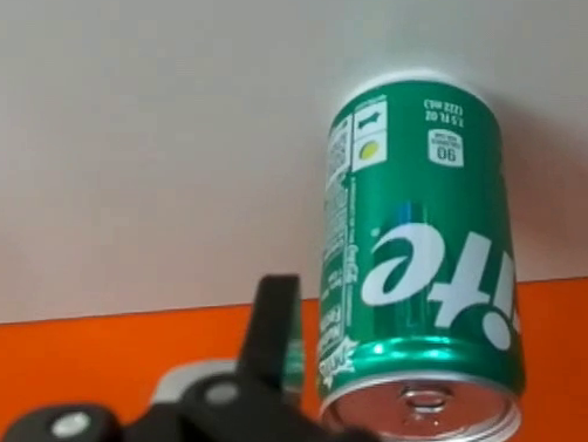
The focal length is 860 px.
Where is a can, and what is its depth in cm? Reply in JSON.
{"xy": [417, 347], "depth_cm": 20.6}
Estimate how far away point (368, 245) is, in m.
0.227
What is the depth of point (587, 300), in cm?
34.6
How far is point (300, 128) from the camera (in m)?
0.282
